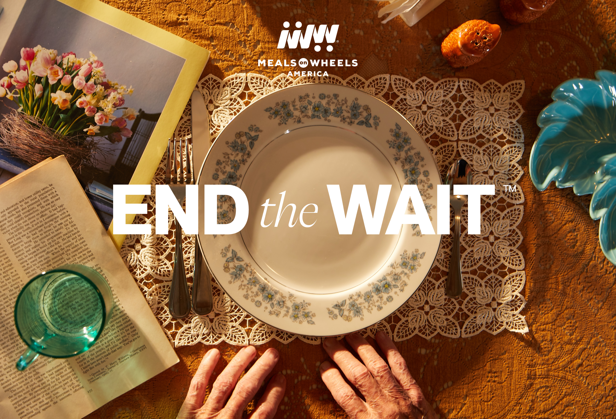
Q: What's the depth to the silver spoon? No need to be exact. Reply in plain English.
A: It's about 0.43 m away.
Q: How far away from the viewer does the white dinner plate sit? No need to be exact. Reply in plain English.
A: Looks like 0.43 m.
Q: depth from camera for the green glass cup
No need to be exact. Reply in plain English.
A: Its depth is about 0.42 m.
